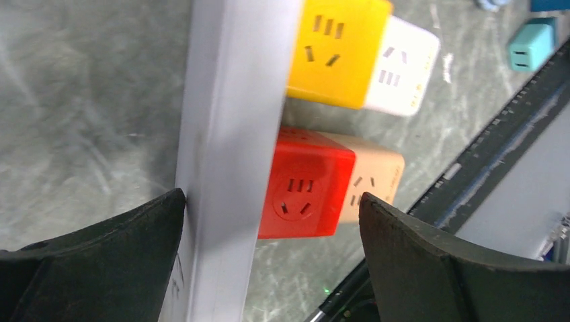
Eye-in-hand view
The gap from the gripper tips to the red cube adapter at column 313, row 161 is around 0.033 metres.
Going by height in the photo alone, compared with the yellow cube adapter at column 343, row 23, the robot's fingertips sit lower.
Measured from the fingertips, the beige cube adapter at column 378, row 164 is 0.089 metres away.
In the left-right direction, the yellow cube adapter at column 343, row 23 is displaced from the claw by 0.035 metres right.
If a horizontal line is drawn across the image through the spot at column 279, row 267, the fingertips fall above it.
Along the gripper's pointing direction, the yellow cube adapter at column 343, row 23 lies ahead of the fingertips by 0.063 metres.
